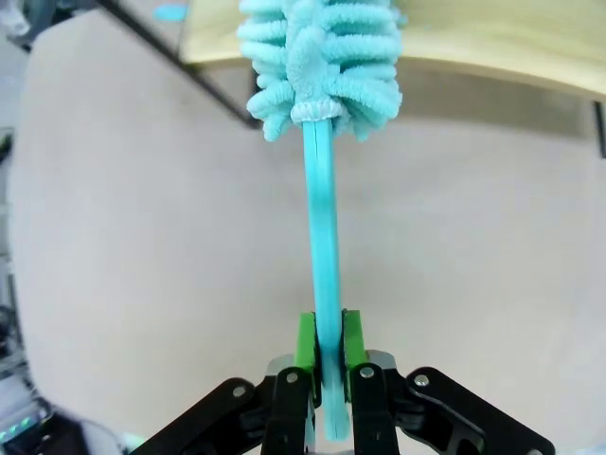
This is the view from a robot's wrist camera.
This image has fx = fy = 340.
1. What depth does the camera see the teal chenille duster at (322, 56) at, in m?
0.128 metres.
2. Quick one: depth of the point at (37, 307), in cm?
39.1 centimetres.
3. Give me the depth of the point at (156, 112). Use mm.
346 millimetres.
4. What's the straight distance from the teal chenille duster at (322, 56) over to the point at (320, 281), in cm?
9.2 centimetres.
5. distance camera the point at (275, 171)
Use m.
0.335 metres.
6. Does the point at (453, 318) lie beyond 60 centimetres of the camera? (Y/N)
N.
